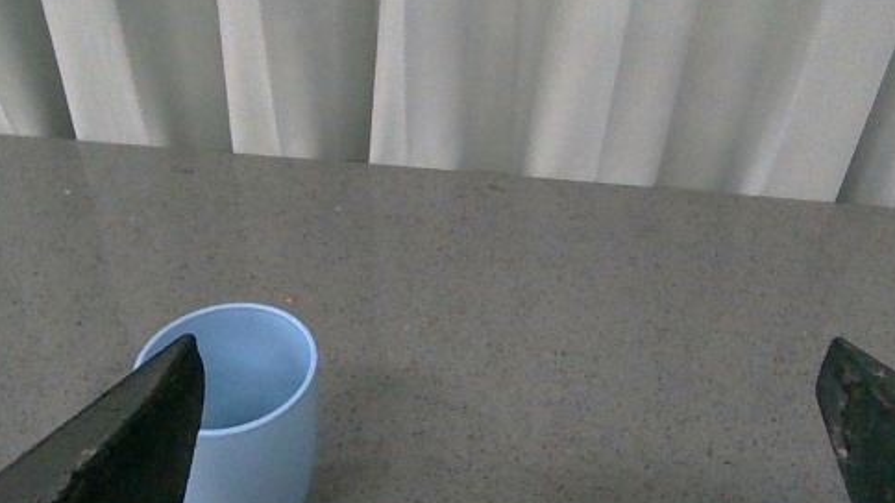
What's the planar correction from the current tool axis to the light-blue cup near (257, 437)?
Left: 8 centimetres, then down: 16 centimetres

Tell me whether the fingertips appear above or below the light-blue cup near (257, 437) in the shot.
Above

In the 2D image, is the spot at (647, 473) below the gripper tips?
Yes

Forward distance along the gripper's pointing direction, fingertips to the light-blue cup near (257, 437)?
Around 13 centimetres

